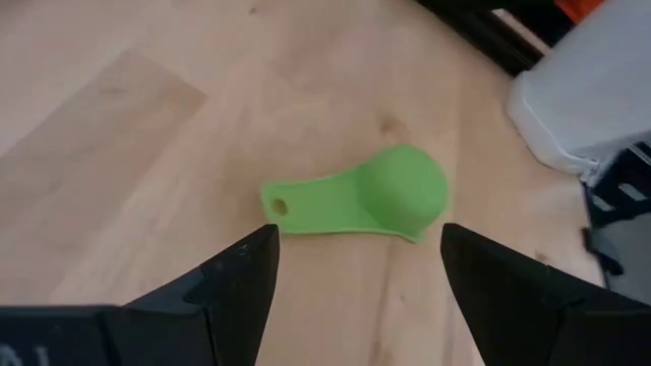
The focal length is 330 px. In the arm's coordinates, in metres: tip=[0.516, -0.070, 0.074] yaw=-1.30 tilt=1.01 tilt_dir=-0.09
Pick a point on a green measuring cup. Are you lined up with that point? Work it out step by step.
Green measuring cup: pixel (385, 197)
Where the gripper would land, going straight down: (280, 293)
Gap right in the image: about 0.052 m
Gap up in the image: about 0.057 m
Image right, in the arm's axes = (cos(yaw), sin(yaw)) = (cos(-1.30), sin(-1.30)) = (0.267, -0.964)
Image up, in the arm's axes = (-sin(yaw), cos(yaw)) = (0.964, 0.267)
Move = gap right * image right + gap up * image up = 0.052 * (0.267, -0.964) + 0.057 * (0.964, 0.267) = (0.069, -0.035) m
Goal = tip + move = (0.516, -0.070) + (0.069, -0.035) = (0.585, -0.105) m
Length of the move = sqrt(0.069^2 + (-0.035)^2) = 0.077 m
Lined up (within 0.02 m)? 0.077 >= 0.02, so no
